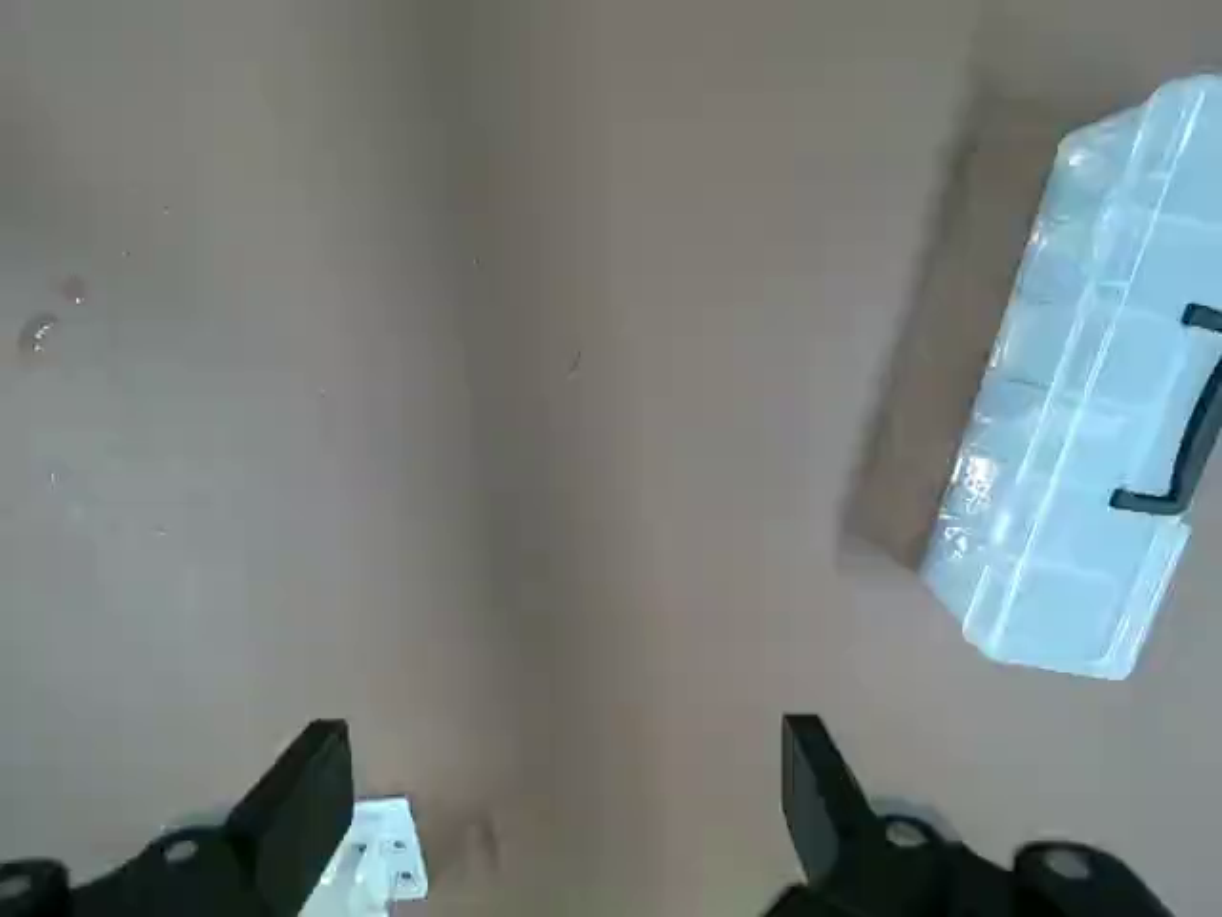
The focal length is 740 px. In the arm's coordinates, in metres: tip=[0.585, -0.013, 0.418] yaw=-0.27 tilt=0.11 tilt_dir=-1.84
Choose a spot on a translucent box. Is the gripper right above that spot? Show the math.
Translucent box: at (1058, 539)
Where the gripper would land: (603, 411)
Gap right in the picture ≈ 0.296 m
Gap up in the picture ≈ -0.072 m
Picture right, in the arm's axes = (cos(yaw), sin(yaw)) = (cos(-0.27), sin(-0.27)) = (0.964, -0.267)
Picture up, in the arm's axes = (-sin(yaw), cos(yaw)) = (0.267, 0.964)
Move = gap right * picture right + gap up * picture up = 0.296 * (0.964, -0.267) + (-0.072) * (0.267, 0.964) = (0.266, -0.148) m
Target = tip + move = (0.585, -0.013) + (0.266, -0.148) = (0.851, -0.161) m
Length of the move = sqrt(0.266^2 + (-0.148)^2) = 0.304 m
Lined up (within 0.02 m)? 0.304 >= 0.02, so no
